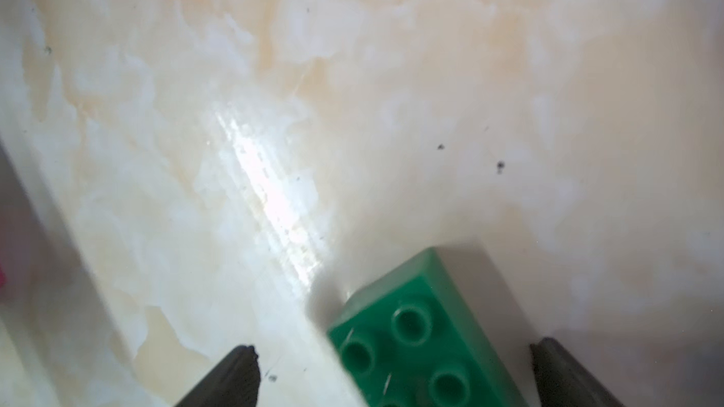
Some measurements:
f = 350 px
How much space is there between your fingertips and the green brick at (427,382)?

1.2 cm

